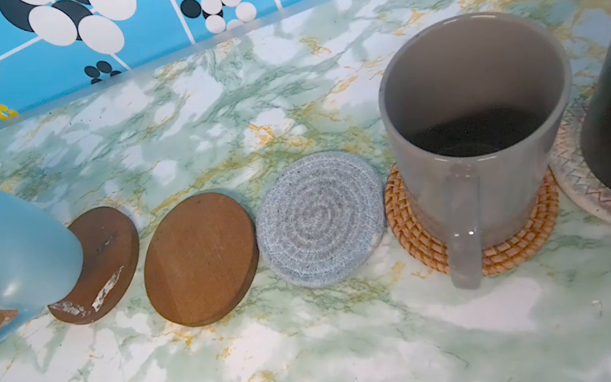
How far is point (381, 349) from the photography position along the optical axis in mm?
282

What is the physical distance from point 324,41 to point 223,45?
125 millimetres

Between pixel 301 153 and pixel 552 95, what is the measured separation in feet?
0.654

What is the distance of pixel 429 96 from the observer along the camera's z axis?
25.0cm

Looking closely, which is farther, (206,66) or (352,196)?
(206,66)

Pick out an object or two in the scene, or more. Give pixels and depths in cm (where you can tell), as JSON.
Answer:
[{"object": "pale coaster", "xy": [598, 200], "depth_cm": 27.5}, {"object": "round brown coaster", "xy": [97, 267], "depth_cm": 37.8}, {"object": "rattan coaster", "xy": [526, 242], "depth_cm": 27.8}, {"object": "grey cup", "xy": [475, 137]}]

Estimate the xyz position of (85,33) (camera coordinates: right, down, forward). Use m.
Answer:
(-0.279, -0.188, 0.499)

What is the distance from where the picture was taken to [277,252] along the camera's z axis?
328 mm

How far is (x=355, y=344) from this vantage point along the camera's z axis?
0.289 meters

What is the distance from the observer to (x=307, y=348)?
29.7 cm

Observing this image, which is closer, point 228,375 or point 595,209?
point 595,209

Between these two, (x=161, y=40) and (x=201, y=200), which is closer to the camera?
(x=201, y=200)

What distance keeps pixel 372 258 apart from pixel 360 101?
133 mm

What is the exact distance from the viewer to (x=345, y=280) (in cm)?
30.8

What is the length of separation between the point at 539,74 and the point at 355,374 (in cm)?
19.5

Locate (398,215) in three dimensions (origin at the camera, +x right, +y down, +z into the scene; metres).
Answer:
(0.065, 0.017, 0.312)

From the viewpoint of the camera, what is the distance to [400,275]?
298mm

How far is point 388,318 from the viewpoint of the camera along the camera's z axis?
28.9 centimetres
